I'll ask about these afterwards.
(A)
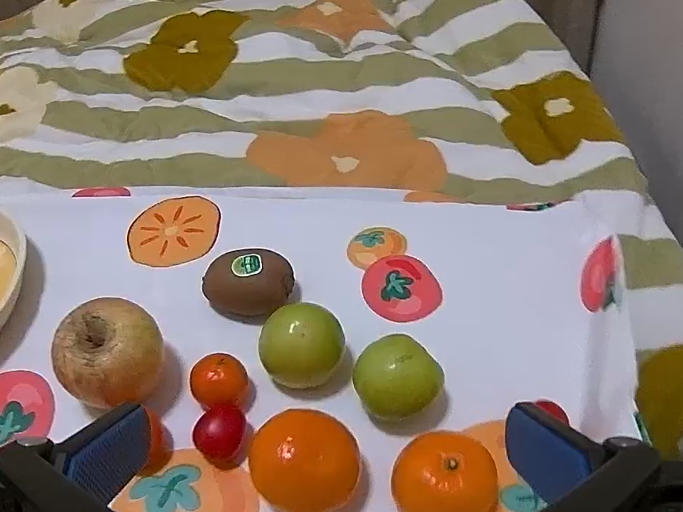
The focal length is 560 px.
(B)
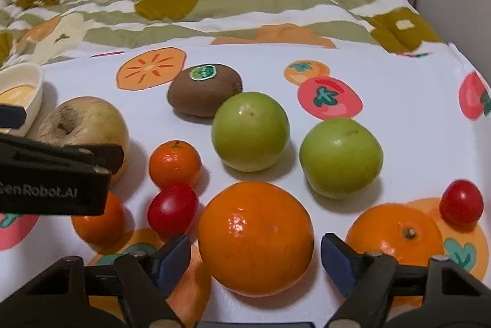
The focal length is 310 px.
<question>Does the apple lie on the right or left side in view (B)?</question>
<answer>right</answer>
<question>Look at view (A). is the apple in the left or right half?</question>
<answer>left</answer>
